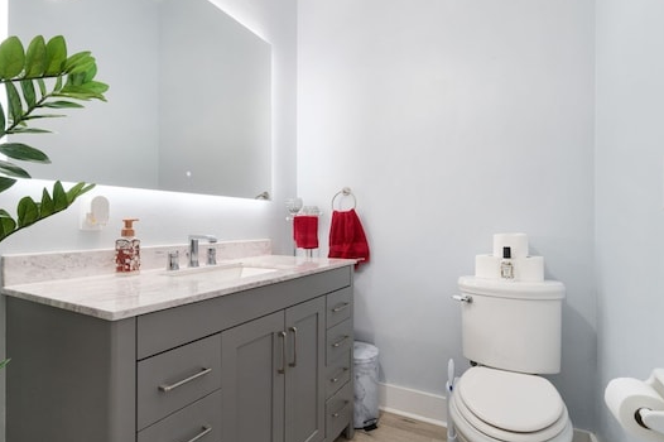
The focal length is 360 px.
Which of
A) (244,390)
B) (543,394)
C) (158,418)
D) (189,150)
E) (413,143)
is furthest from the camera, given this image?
(413,143)

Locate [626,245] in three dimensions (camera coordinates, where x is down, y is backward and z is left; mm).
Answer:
(80, -1190, -934)

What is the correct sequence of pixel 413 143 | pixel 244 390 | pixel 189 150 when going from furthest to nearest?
pixel 413 143
pixel 189 150
pixel 244 390

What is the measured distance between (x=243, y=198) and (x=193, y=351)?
110cm

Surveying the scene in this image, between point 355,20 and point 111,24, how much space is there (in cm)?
138

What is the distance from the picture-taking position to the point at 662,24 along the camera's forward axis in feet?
3.05

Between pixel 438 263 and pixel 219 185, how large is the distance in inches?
47.8

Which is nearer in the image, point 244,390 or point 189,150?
point 244,390

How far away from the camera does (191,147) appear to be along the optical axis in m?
1.62

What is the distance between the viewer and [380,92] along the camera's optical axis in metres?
2.11

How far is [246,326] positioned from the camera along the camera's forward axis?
111cm

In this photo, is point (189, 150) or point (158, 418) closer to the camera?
point (158, 418)

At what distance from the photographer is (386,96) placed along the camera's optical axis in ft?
6.88

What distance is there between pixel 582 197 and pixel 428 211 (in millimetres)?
678

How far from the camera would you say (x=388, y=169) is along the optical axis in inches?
82.1

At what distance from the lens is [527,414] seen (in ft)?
3.86

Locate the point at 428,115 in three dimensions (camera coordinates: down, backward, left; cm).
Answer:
(-57, -199, -52)

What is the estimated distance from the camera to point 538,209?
1.76m

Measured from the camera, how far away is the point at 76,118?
1.19 meters

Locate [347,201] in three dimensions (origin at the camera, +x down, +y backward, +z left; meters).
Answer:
(-0.12, -2.19, -0.09)

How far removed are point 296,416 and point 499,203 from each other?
4.47ft

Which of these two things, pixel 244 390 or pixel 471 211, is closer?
pixel 244 390

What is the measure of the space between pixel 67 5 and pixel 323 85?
139cm
